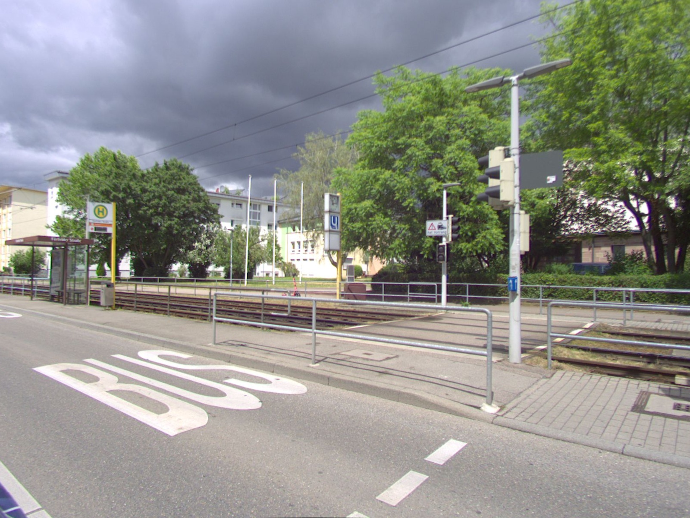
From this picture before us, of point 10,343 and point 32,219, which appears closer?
point 10,343

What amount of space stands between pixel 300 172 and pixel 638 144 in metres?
32.6

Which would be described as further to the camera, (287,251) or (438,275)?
(287,251)

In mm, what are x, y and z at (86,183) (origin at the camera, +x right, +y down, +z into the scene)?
(-23949, -6805, 38460)

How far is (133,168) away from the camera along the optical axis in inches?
1673

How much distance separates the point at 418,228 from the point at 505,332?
8385 millimetres

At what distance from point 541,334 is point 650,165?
1020cm

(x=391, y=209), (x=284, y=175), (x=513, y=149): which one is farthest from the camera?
(x=284, y=175)

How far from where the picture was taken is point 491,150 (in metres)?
6.47

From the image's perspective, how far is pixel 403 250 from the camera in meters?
18.2

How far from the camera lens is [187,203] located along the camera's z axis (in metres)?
37.4

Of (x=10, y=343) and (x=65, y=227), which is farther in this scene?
(x=65, y=227)

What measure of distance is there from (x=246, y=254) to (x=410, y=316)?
24010mm

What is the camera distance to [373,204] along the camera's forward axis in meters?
18.2

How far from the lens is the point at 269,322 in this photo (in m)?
11.4

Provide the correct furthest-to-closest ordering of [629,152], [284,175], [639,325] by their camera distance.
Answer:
[284,175] → [629,152] → [639,325]

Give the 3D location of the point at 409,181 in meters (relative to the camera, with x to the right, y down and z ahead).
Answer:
(2.62, -3.05, 17.67)

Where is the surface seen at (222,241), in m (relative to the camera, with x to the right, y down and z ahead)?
(-10.46, -1.42, 36.06)

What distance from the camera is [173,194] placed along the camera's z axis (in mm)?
36969

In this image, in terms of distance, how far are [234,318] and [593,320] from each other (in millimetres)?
10542

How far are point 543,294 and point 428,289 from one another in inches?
187

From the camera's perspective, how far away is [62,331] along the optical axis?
31.5ft

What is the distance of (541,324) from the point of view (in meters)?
11.6
